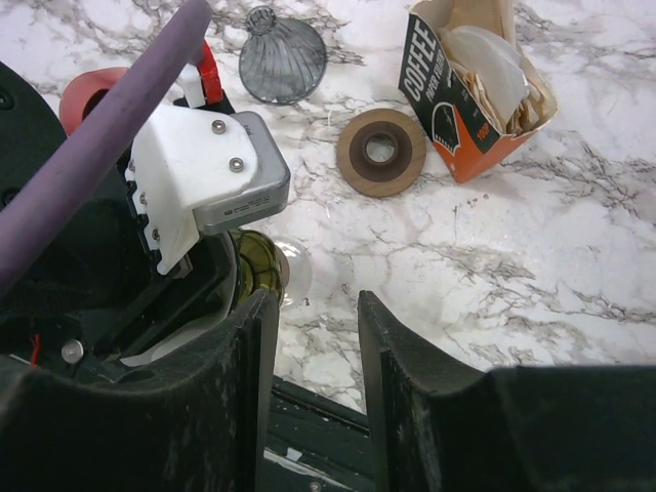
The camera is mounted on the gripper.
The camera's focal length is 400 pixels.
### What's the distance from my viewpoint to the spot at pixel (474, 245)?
Approximately 0.441 m

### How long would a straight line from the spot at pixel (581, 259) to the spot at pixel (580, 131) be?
Approximately 0.139 m

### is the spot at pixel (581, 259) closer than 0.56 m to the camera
Yes

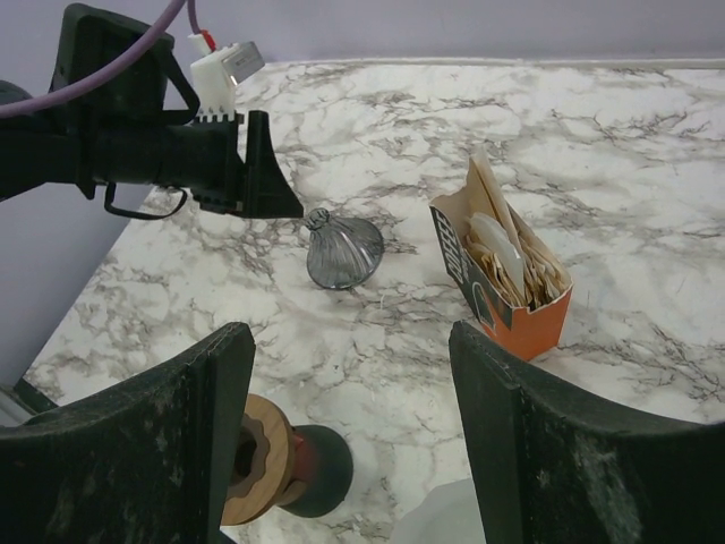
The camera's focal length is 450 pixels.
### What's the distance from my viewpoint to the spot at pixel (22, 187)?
Approximately 0.308 m

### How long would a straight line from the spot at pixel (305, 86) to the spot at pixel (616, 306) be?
Approximately 0.630 m

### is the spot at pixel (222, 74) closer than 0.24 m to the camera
No

